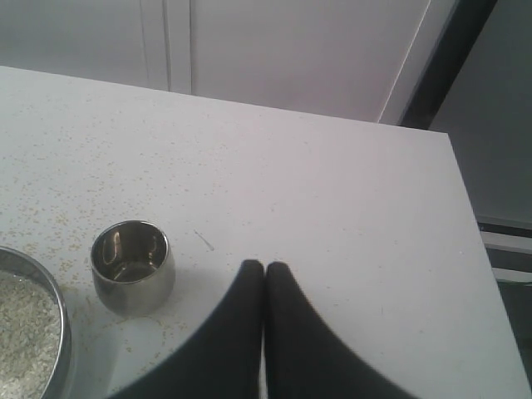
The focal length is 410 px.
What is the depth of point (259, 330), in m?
0.081
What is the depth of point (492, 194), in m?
1.234
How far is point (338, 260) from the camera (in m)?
0.475
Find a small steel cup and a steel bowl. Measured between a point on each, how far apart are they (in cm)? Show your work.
Small steel cup: at (134, 265), depth ≈ 42.1 cm
Steel bowl: at (15, 262), depth ≈ 39.6 cm
Gap in the image plane ≈ 10.5 cm
Depth gap = 42.1 - 39.6 = 2.5 cm
Distance = √(gap in the image plane² + depth gap²) = √(10.5² + 2.5²) = 10.8 cm
